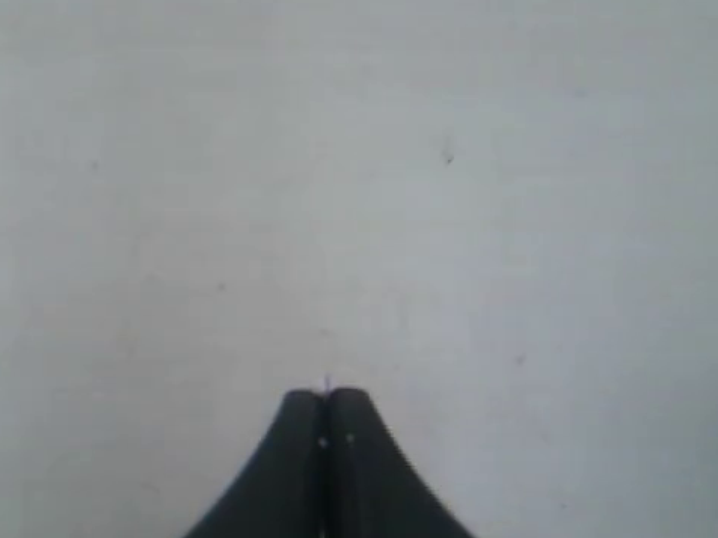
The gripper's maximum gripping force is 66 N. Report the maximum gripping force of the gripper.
66 N
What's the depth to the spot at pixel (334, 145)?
24 centimeters
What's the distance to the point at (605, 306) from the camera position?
24 centimeters
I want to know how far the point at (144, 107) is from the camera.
24 centimeters
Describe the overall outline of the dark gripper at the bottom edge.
Tapered, narrowing toward the top.
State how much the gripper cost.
Can't tell from the photo.
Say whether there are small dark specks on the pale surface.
Yes, there are.
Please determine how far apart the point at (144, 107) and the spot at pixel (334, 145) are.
6 centimeters
